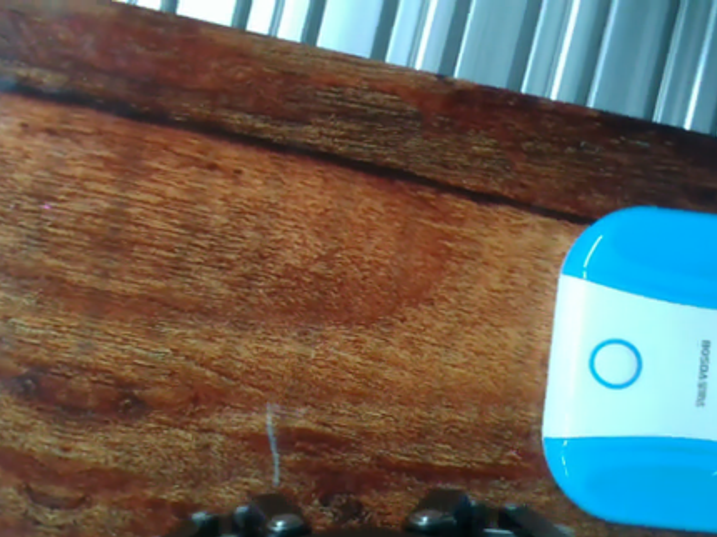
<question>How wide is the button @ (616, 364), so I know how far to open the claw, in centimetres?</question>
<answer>2.6 centimetres.</answer>
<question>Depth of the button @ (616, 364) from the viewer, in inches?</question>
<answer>15.8 inches.</answer>
